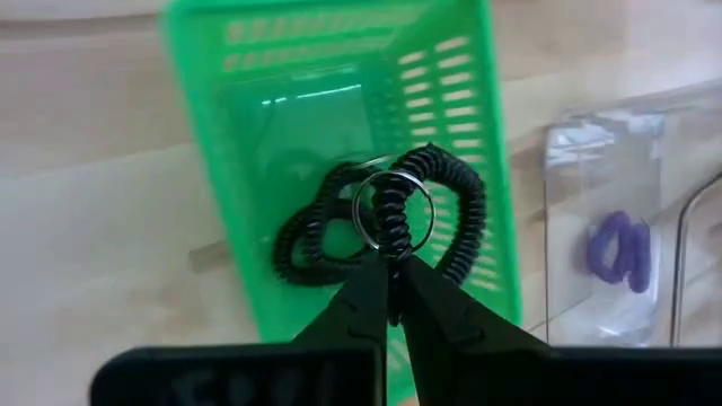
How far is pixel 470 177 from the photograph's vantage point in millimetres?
123

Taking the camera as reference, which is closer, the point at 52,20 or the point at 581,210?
the point at 52,20

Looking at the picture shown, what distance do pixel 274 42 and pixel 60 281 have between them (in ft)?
0.452

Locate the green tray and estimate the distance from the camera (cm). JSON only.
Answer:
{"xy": [327, 91], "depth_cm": 19.1}

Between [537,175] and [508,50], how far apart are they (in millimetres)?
88

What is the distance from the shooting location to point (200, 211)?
0.181 metres

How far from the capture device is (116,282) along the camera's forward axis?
0.167m

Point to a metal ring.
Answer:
(393,211)

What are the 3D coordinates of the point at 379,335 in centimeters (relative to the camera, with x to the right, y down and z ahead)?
(0.3, 2.2, 6.2)

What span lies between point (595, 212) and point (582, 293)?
0.067m

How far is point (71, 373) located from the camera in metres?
0.162

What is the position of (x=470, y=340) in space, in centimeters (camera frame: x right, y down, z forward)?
(1.8, 2.2, 6.1)

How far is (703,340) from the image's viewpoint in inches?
15.54

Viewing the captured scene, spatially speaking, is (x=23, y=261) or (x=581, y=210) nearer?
(x=23, y=261)

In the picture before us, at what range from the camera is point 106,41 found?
0.156 meters

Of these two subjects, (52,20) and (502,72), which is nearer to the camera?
(52,20)

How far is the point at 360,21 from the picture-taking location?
147 millimetres

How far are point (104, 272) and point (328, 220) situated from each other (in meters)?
0.105

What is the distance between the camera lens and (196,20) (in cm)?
11.4

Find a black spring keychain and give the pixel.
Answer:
(452, 214)
